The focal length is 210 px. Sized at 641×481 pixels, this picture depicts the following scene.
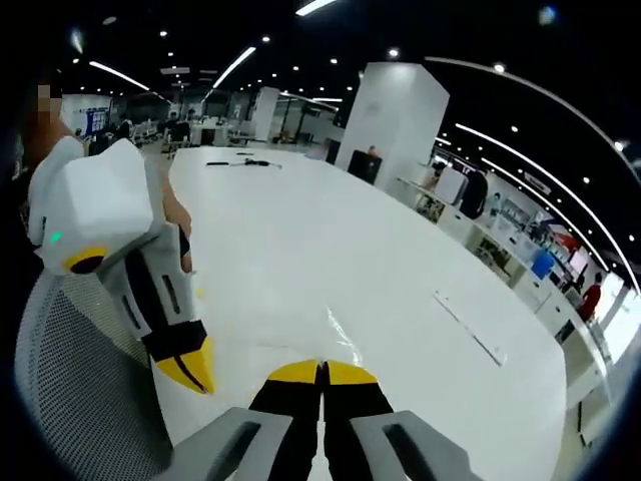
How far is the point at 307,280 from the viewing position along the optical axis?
0.41 m

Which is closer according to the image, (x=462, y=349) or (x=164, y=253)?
(x=164, y=253)

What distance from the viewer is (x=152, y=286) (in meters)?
0.10

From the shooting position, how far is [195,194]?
1.909ft

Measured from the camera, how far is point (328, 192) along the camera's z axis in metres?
0.92

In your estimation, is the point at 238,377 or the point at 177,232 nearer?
the point at 177,232

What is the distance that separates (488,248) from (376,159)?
8.451 ft

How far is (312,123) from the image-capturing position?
481.3cm

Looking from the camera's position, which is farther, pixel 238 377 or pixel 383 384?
pixel 383 384

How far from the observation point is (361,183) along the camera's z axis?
4.256ft

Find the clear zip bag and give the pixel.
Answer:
[347, 336]

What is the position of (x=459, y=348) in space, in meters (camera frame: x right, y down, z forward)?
(0.290, 0.191, 0.342)

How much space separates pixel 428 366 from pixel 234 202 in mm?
648

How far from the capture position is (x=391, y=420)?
0.170 feet

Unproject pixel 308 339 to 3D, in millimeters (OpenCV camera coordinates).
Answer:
(-17, 122, 296)

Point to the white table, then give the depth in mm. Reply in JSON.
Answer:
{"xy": [402, 260], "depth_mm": 586}

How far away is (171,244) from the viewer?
4.02 inches

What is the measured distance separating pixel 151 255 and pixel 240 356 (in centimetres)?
19.5

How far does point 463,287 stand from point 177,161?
1400mm
